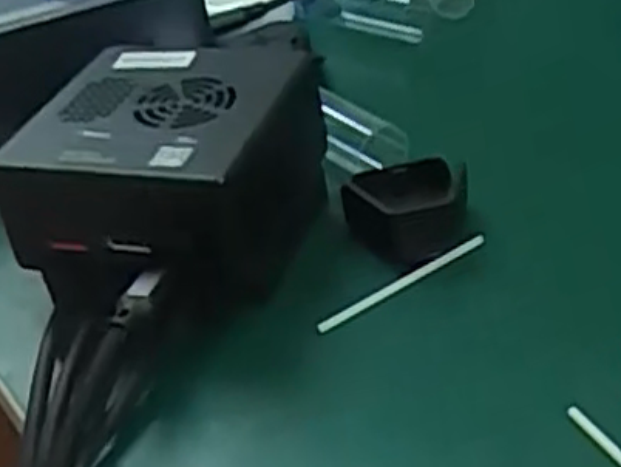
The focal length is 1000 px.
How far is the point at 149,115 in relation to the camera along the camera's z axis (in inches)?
11.59

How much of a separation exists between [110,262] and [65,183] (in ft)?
0.082

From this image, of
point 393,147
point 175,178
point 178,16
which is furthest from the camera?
point 178,16

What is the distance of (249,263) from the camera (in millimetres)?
287

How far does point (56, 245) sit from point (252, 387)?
68mm

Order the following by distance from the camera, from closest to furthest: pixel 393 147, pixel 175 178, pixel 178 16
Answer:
pixel 175 178
pixel 393 147
pixel 178 16

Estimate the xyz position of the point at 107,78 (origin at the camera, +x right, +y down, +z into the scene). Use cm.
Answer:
(-6.2, -4.8, 31.6)

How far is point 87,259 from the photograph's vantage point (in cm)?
28.5

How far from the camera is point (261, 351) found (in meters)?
0.276

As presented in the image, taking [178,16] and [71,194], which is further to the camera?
[178,16]

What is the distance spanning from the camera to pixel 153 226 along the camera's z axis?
0.274 m

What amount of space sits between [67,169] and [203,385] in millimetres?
69

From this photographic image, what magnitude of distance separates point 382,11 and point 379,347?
0.203 m

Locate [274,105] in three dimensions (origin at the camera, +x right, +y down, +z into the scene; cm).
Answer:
(-1.0, -3.7, 28.9)

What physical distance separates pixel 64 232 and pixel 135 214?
0.023 m

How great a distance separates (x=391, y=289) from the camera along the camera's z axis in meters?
0.287

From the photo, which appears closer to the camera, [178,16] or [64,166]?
[64,166]

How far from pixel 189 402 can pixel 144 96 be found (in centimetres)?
9.4

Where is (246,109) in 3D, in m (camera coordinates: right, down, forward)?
(-0.018, -0.036, 0.289)

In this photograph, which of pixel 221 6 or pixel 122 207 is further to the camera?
pixel 221 6

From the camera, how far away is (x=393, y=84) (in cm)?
47.7

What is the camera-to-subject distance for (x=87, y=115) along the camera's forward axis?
297mm

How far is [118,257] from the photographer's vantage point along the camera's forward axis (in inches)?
11.17
